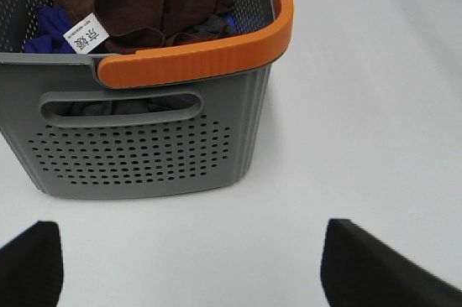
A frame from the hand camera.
The forward offset of the orange-rimmed grey basket located at x=202, y=55 from the gripper's fingertips along the tool axis is 17.2 cm.
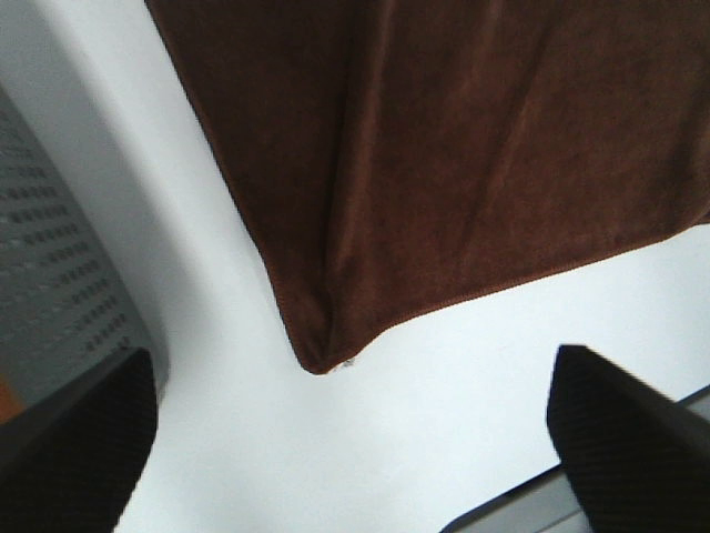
The forward offset of the towel located at x=466, y=157 from the gripper's fingertips along the tool axis is 22.9 cm.
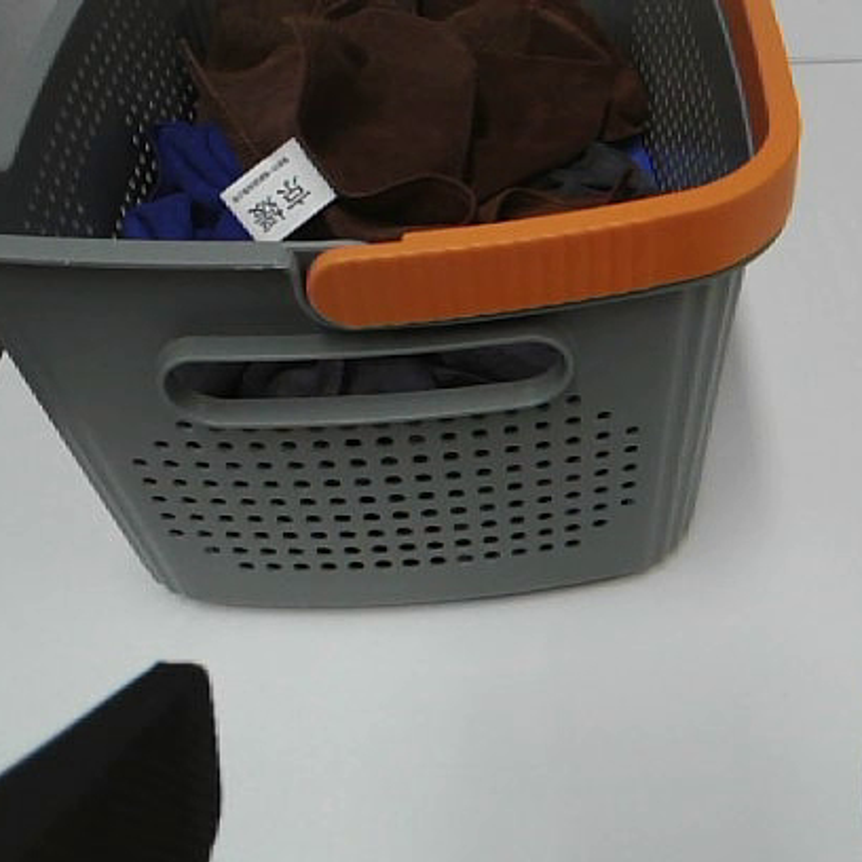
The forward offset of the towel located at x=425, y=96 from the gripper's fingertips along the tool axis is 38.5 cm.
